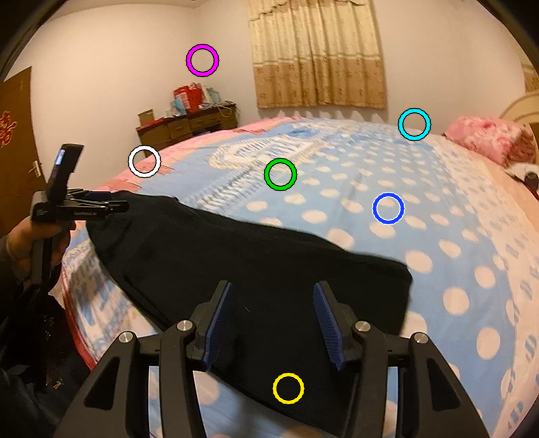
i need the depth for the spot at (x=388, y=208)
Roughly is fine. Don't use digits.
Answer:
two hundred forty-six millimetres
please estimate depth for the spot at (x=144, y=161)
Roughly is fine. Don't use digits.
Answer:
five hundred eighty-seven millimetres
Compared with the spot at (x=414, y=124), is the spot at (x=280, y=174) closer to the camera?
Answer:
yes
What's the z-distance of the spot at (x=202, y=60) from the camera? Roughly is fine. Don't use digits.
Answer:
two thousand ninety millimetres
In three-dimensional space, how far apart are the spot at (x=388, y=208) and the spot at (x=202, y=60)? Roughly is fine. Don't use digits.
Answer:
three thousand two hundred fifty-four millimetres
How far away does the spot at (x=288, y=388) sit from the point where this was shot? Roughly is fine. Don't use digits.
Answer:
ninety-four millimetres
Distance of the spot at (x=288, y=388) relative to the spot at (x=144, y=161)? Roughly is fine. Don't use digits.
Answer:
seven hundred forty-four millimetres
